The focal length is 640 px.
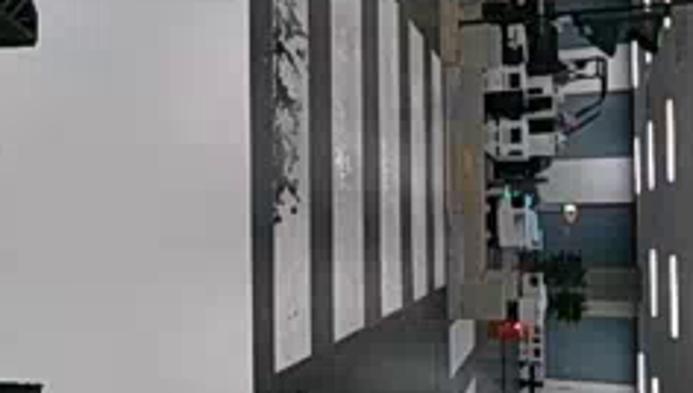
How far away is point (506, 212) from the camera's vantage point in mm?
9171

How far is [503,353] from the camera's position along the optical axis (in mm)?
12230

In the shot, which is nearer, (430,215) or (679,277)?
(430,215)

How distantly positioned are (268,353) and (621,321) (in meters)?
12.625

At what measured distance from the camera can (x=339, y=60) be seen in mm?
3472

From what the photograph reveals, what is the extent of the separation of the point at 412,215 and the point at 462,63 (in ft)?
8.025

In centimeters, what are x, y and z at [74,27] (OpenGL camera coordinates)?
(-21.2, 13.2, -47.9)

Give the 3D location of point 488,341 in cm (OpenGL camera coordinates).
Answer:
(213.8, -222.7, -997.9)

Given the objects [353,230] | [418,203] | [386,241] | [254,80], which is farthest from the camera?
[418,203]

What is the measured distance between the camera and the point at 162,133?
1.940 feet

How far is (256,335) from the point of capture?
245.9cm

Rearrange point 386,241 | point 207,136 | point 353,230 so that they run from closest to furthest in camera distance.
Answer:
point 207,136 → point 353,230 → point 386,241

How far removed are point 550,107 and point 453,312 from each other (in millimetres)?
4231

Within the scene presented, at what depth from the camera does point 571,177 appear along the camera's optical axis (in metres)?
13.844

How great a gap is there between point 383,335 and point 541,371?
395.52 inches

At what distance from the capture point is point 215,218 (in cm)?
67.9

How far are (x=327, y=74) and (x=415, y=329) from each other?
2630mm

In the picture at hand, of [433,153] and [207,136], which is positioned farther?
[433,153]

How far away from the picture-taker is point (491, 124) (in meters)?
9.298

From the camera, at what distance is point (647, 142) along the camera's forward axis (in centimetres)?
1241.7

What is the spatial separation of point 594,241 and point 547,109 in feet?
17.120

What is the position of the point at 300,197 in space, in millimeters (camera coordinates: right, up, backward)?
(-215, -8, -2914)

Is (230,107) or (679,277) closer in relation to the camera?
(230,107)
